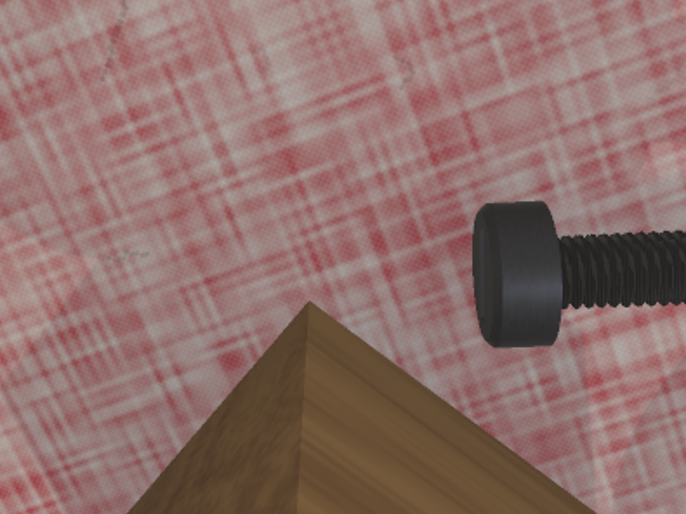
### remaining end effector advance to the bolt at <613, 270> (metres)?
About 0.008m

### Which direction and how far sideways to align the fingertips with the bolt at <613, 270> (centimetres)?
Right: 3.1cm

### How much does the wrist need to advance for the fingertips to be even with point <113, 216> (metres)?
About 0.023m

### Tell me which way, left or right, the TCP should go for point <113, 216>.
Left

